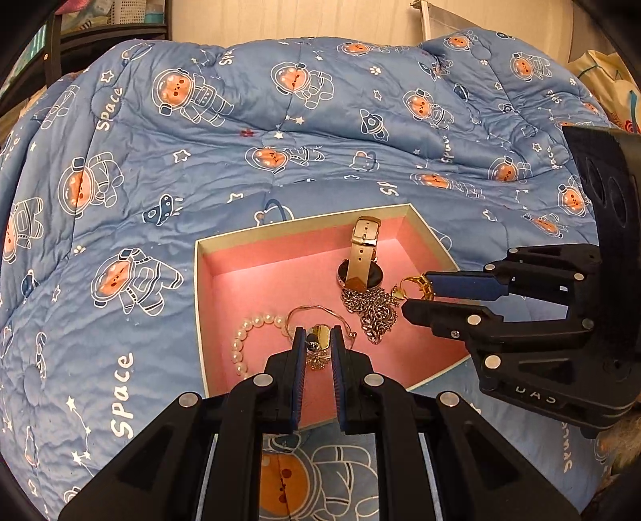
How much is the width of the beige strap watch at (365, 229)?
1.9 cm
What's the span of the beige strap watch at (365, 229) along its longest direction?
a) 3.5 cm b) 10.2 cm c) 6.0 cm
c
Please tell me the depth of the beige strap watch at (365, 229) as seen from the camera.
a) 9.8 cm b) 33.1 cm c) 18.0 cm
c
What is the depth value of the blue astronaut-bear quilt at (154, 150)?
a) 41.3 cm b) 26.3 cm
b
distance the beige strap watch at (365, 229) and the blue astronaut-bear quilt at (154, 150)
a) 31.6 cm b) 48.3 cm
a
